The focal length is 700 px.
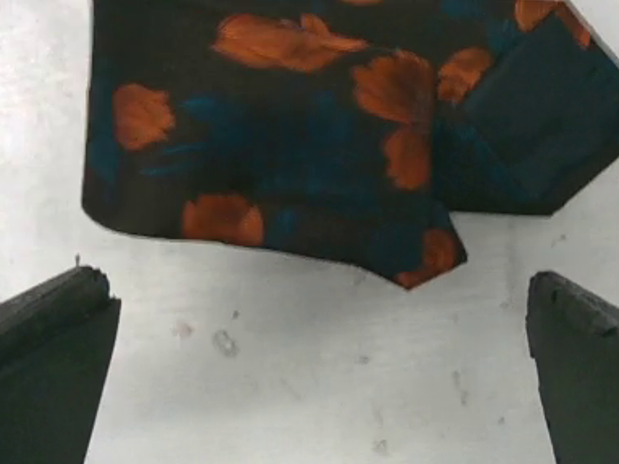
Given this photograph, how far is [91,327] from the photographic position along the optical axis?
138 millimetres

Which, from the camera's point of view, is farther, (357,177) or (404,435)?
(404,435)

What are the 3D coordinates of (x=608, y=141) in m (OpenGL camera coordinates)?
(0.108, 0.033, -0.247)

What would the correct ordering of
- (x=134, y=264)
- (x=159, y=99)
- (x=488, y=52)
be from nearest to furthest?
(x=159, y=99), (x=488, y=52), (x=134, y=264)

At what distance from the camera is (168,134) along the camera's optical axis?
194 mm

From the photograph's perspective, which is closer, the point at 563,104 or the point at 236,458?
the point at 563,104

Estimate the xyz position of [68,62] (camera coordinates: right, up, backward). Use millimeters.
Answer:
(-84, 60, -246)

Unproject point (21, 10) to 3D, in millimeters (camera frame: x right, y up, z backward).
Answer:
(-100, 77, -243)

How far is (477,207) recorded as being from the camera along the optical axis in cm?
25.0

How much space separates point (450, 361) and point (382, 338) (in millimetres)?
27

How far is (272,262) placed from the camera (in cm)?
25.9

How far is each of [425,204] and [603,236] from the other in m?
0.090

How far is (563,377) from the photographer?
0.409 ft

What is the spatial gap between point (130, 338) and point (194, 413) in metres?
0.037

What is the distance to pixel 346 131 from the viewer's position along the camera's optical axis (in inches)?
7.49

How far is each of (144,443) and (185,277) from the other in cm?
6.7

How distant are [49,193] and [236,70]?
0.105 m

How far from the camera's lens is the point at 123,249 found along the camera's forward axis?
258mm

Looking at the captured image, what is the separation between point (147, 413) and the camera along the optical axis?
27.0cm

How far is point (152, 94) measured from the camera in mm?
192

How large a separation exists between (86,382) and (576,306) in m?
0.091

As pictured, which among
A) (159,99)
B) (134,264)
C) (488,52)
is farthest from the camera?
(134,264)

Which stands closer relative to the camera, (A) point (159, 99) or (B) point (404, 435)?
(A) point (159, 99)
